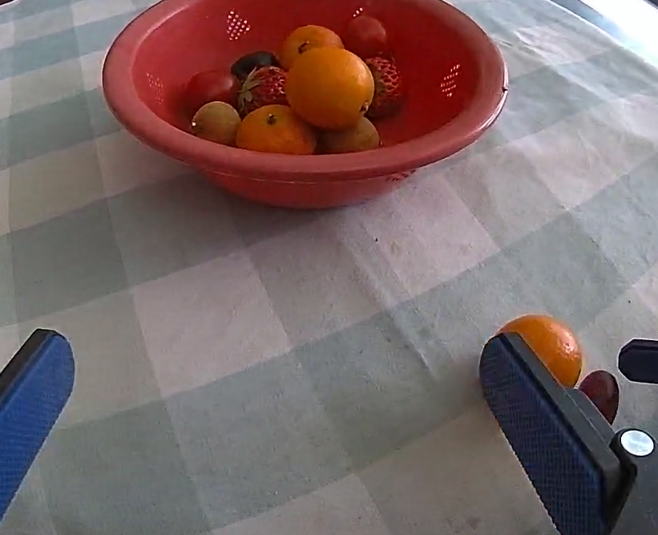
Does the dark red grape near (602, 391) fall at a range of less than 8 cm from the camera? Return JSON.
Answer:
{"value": false}
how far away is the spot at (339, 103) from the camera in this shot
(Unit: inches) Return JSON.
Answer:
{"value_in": 8.2}
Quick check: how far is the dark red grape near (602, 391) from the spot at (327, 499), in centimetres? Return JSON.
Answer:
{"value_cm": 11.0}
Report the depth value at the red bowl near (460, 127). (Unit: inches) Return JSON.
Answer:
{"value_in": 7.1}
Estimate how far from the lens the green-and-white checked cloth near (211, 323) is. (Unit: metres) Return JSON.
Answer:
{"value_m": 0.194}
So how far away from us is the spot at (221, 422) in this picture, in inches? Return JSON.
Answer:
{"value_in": 6.8}
